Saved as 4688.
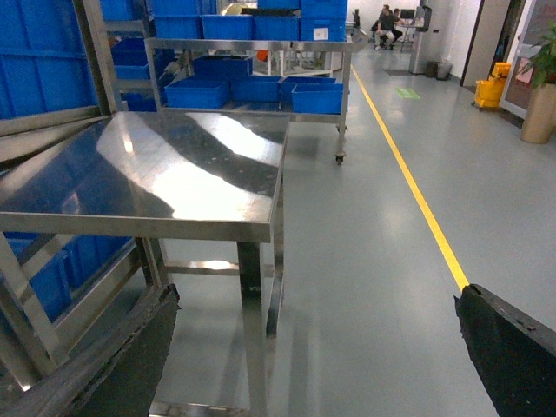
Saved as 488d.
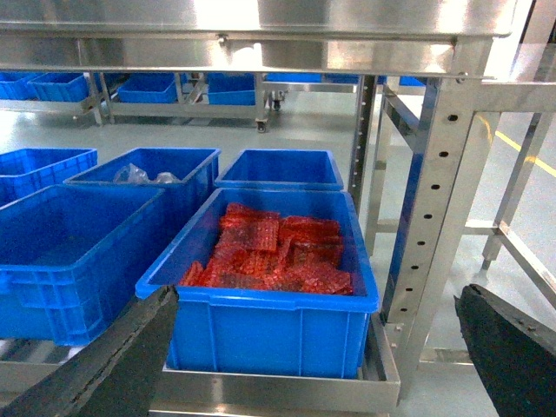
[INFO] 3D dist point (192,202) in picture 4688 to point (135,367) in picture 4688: 523 millimetres
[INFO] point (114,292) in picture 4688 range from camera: 1209 millimetres
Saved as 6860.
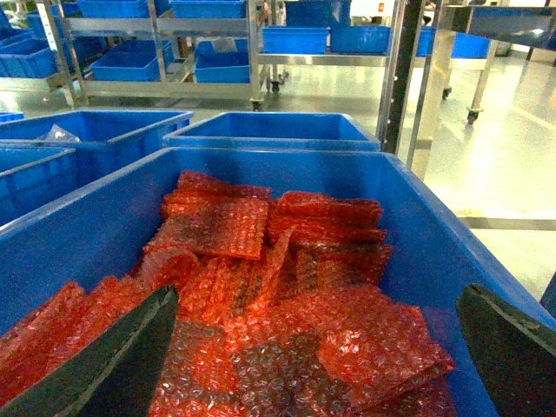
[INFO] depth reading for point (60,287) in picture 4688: 1010 millimetres
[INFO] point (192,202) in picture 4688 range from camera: 583 millimetres
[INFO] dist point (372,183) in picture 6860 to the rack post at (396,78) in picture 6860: 335 millimetres
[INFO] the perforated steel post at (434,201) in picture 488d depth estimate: 504 millimetres
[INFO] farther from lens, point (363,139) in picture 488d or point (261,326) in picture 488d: Point (363,139) in picture 488d
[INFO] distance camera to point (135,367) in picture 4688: 77 millimetres
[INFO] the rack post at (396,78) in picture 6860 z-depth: 730 millimetres
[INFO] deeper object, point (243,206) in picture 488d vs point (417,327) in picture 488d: Point (243,206) in picture 488d
